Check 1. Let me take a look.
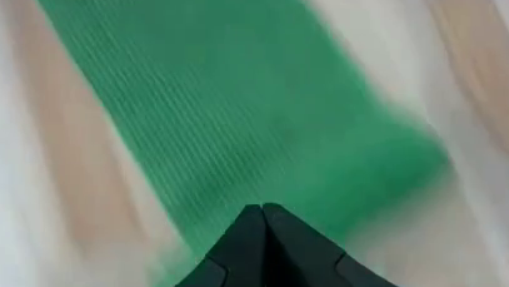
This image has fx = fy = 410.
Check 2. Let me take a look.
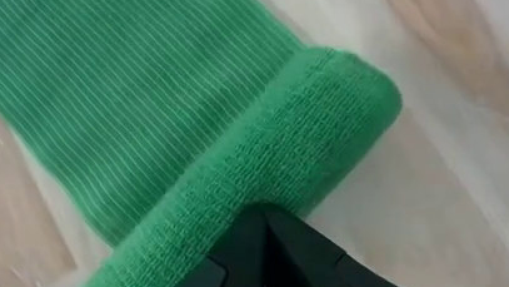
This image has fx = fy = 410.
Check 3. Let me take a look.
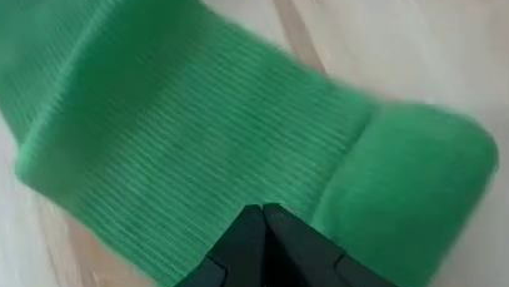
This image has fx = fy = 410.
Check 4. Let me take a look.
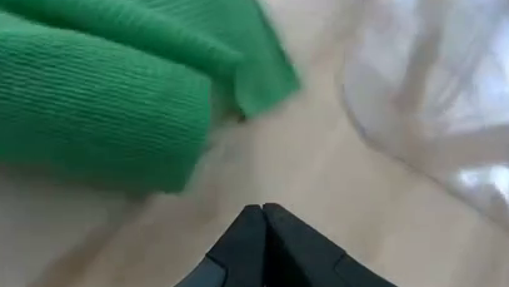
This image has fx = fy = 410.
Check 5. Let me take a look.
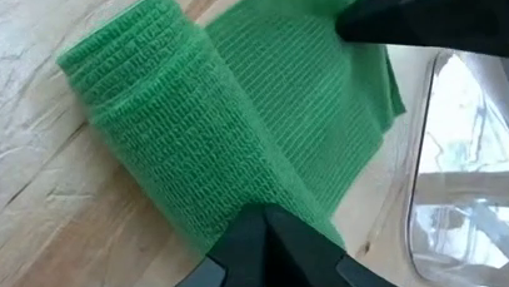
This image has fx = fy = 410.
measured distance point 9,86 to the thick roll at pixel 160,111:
0.040 meters
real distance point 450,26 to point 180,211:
0.129 meters
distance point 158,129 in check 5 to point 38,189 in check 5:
0.036 meters
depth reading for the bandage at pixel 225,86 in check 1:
0.175 meters
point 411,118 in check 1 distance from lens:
0.173 meters
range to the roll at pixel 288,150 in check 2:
0.112 meters
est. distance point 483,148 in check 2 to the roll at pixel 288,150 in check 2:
0.077 meters
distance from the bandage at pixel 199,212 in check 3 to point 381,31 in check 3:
0.100 meters
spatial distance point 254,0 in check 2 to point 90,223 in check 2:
0.101 meters
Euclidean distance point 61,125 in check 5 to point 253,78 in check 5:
0.073 meters
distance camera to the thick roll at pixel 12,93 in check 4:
0.106 meters
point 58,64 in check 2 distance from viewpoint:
0.148 meters
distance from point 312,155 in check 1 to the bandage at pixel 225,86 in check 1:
0.047 meters
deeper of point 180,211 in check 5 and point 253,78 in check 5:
Point 253,78 in check 5
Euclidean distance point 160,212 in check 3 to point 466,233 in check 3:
0.110 meters
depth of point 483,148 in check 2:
0.144 meters
